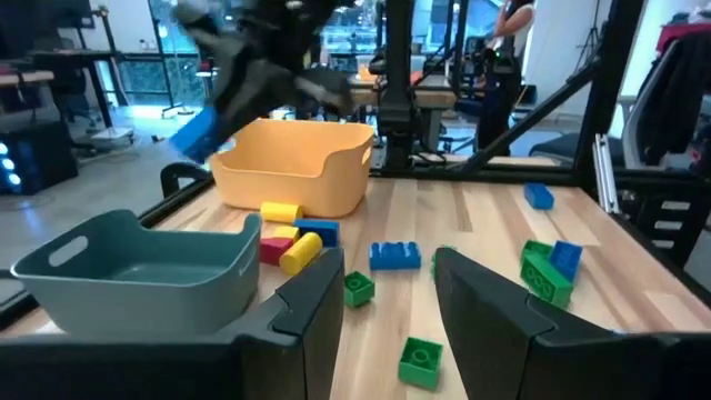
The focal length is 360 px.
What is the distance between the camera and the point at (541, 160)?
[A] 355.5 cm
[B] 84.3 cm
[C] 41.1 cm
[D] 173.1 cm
B

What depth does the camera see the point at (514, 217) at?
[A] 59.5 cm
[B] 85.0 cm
A

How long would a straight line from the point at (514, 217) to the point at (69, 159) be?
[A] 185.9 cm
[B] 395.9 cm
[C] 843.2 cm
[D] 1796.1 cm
B

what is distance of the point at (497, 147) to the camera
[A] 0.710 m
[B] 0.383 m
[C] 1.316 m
A

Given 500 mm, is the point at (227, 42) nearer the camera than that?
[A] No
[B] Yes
B

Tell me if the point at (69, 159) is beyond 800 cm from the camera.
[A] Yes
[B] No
B

